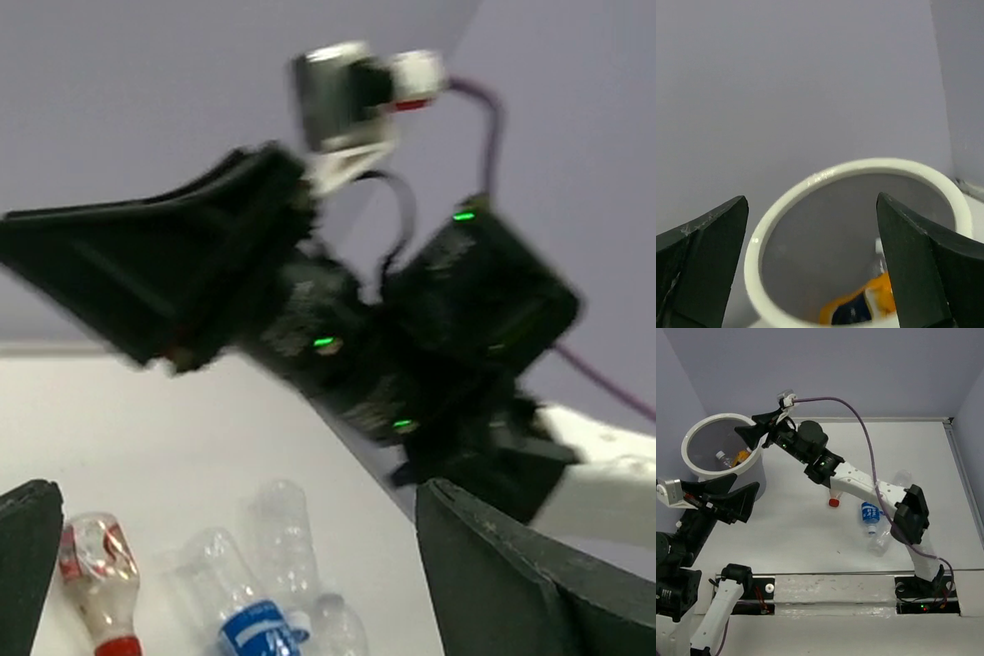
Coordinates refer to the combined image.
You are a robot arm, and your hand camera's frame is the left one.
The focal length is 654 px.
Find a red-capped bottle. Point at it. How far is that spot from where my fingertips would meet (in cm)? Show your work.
Where the fingertips would meet: at (235, 480), depth ≈ 14.9 cm
Red-capped bottle: at (102, 587), depth ≈ 59.5 cm
Ahead = object depth - fingertip depth = 59.5 - 14.9 = 44.6 cm
Right of the fingertips ≈ -13.9 cm
Down from the fingertips ≈ 14.6 cm
Total distance = sqrt(ahead^2 + right^2 + down^2) = sqrt(44.6^2 + (-13.9)^2 + 14.6^2) = 48.9 cm
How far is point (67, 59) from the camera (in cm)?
66.6
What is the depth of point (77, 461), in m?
0.749
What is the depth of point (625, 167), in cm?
79.4
